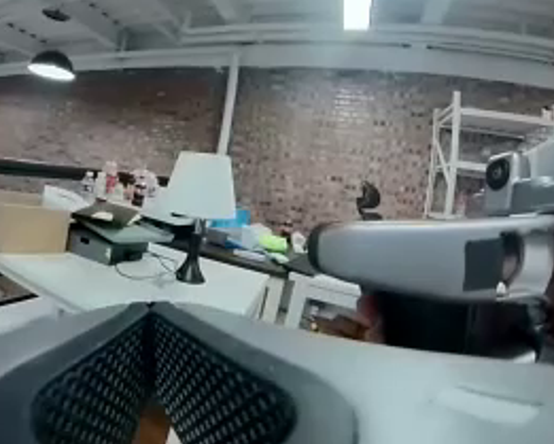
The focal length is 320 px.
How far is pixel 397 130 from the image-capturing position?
333.4 cm

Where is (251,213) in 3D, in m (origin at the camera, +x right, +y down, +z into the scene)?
(-0.270, -0.089, 3.602)

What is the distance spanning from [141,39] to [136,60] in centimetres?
41.6

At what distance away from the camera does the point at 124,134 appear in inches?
150.46

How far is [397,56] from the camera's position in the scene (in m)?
3.255

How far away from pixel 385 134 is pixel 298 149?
898 mm

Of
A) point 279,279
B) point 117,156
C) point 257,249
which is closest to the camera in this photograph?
point 279,279

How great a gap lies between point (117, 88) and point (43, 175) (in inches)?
122.82

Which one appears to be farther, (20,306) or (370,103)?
(370,103)

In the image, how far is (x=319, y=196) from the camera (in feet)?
11.460

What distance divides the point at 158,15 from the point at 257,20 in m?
1.205

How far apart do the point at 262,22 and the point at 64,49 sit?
355.7 cm

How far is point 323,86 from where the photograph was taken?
134.04 inches

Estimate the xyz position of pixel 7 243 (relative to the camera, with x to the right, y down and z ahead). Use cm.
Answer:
(-67.9, 9.3, 64.3)

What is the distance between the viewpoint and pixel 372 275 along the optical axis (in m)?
0.137

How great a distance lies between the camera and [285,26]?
2.881 meters

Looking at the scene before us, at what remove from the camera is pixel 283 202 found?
354.8 cm

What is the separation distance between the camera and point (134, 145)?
12.477ft

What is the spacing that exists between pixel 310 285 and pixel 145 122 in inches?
134.50

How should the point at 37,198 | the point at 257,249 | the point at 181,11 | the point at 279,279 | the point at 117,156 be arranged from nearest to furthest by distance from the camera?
the point at 37,198 → the point at 279,279 → the point at 257,249 → the point at 181,11 → the point at 117,156

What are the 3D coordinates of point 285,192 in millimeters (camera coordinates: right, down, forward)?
(95, -311, 3537)

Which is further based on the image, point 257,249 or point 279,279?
point 257,249
